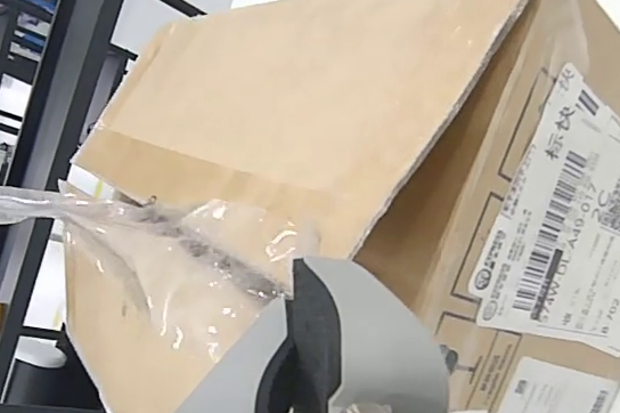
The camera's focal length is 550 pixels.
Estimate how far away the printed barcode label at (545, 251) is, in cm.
18.8
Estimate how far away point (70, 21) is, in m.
0.98
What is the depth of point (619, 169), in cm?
20.0
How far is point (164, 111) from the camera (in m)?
0.30
